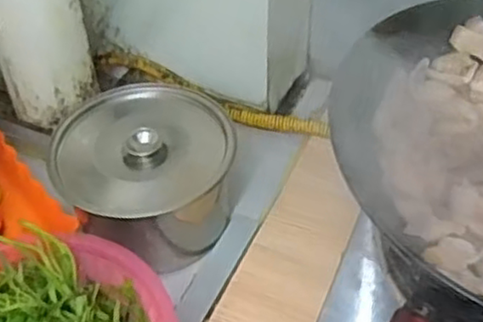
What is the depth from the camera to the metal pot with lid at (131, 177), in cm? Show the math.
Edges: (158, 83), (158, 273)
Actual size across the line of sight: about 21.6 cm
Size in the image = 273 - 83 = 190 px
Focal length: about 680 px
Depth = focal length * actual size / size in the image = 680 * 21.6 / 190 = 77.3 cm
